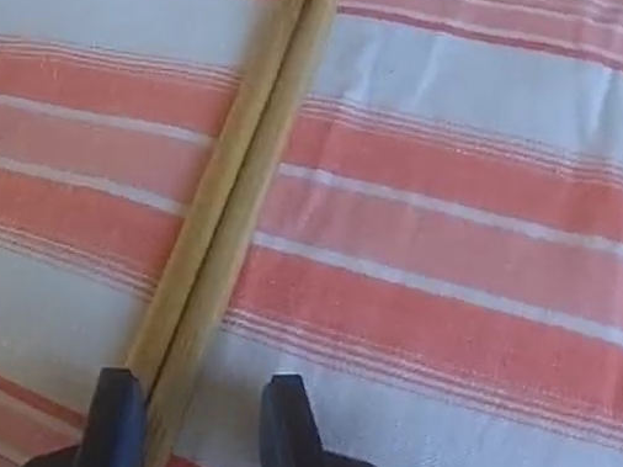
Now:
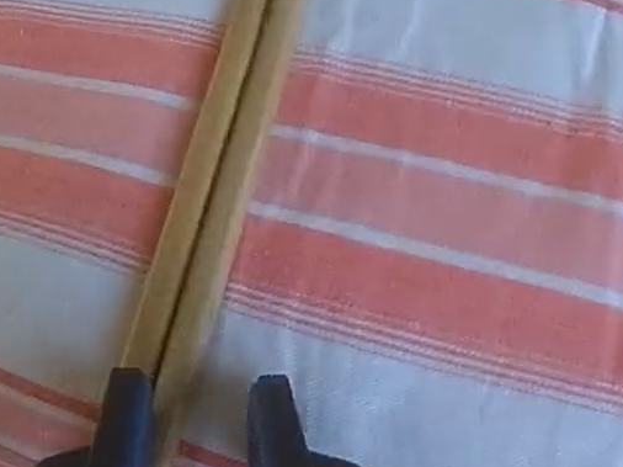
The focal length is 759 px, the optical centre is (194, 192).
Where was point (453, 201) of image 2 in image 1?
[458, 240]
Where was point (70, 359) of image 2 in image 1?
[75, 375]
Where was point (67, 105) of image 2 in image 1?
[91, 139]
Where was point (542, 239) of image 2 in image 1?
[544, 278]
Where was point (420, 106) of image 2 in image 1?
[429, 152]
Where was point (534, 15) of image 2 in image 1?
[543, 73]
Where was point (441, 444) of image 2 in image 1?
out of view
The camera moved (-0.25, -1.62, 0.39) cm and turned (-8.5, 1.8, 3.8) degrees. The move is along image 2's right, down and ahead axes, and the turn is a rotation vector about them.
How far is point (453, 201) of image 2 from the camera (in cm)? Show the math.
Match in image 1: (458, 240)
Lens distortion: too large to triangulate
Depth by eye ≈ 13.3 cm
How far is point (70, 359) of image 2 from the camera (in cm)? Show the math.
Match in image 1: (75, 375)
Lens distortion: small
Without the rotation = (75, 375) rotated by (8.5, -1.8, -3.8) degrees = (62, 268)
Shift in y = 268 - 359 = -91 px
Pixels from centre = 268 - 192 = 76 px
Depth = (focal length × move down - pixels from centre × move ahead) / shift = (759 × (-1.62) - 76 × 0.39) / (-91) = (-1229.58 - 29.64) / (-91) = -1259.22 / (-91) = 13.8 cm
